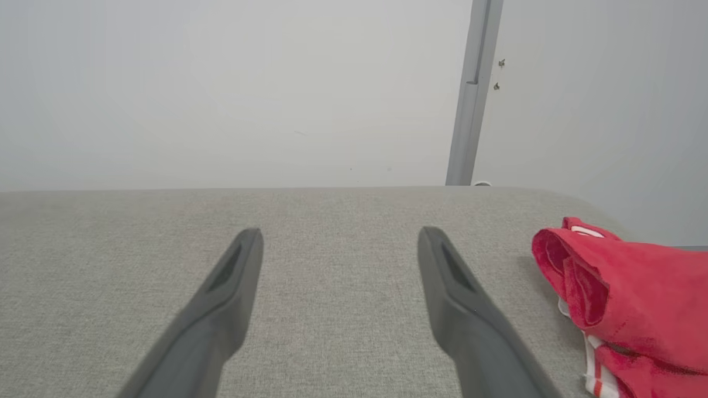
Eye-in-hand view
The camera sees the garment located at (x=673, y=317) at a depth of 10.0 inches.
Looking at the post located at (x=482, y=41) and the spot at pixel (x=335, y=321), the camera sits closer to the spot at pixel (x=335, y=321).
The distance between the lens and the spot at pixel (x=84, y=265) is 12.7 inches.
